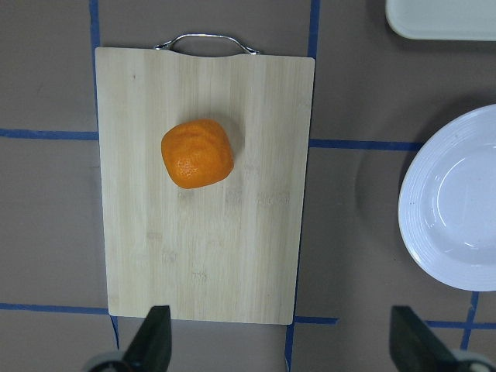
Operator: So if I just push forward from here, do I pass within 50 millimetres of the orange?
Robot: no
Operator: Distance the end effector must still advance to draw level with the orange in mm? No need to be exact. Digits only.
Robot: 200
